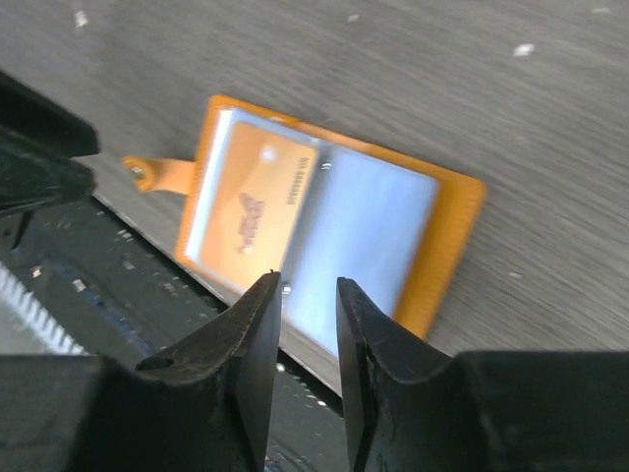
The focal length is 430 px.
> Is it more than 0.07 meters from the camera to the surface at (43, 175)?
Yep.
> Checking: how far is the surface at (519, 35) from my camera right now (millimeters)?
179 millimeters.
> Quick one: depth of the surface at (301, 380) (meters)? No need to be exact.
0.24 meters.
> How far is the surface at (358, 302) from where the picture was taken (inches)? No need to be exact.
4 inches.
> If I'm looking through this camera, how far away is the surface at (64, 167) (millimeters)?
161 millimeters.
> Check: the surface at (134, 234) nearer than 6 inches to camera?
Nope.
